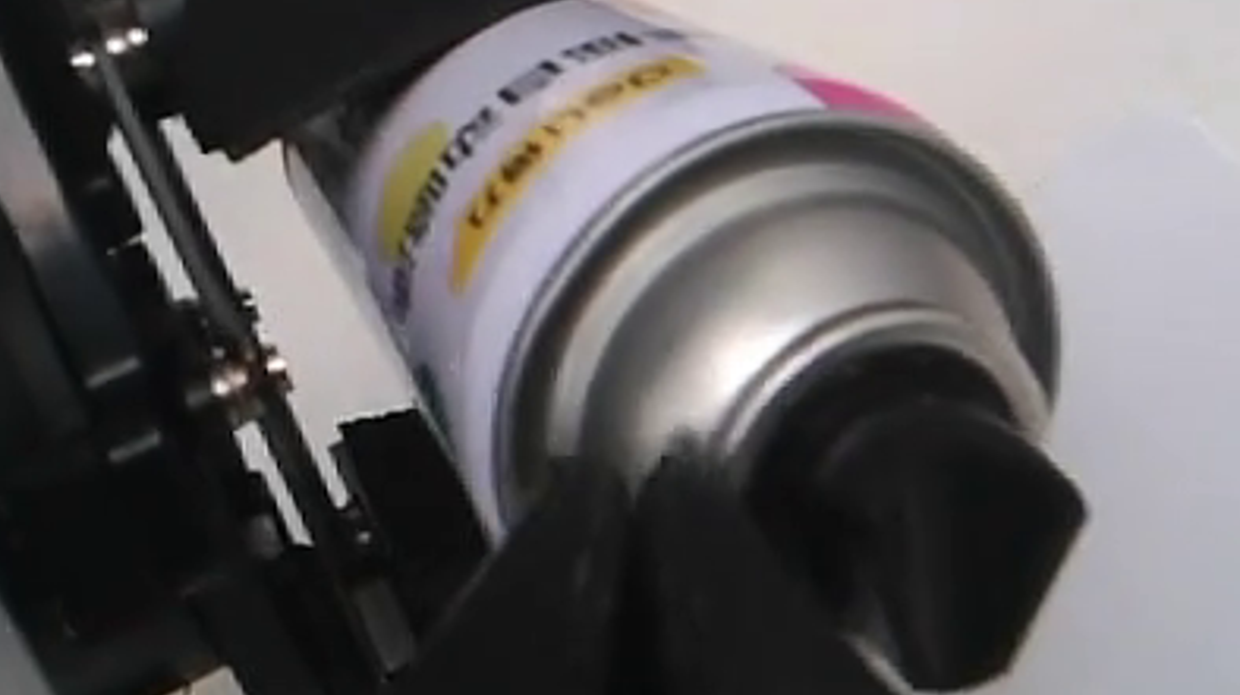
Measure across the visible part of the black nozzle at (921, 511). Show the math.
Actual size ≈ 2.4 cm
Edge pixels: (820, 393), (1025, 632)
Size in the image = √((1025 - 820)² + (632 - 393)²) = 315 px
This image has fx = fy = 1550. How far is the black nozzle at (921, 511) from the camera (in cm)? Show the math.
Distance from the camera = focal length · actual size / size in the image = 1550 · 2.4 / 315 = 11.8 cm
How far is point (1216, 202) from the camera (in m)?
0.31
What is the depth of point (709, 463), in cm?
13.1
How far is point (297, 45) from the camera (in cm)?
18.8
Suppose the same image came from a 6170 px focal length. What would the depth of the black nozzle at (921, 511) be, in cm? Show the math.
Distance from the camera = focal length · actual size / size in the image = 6170 · 2.4 / 315 = 47.0 cm
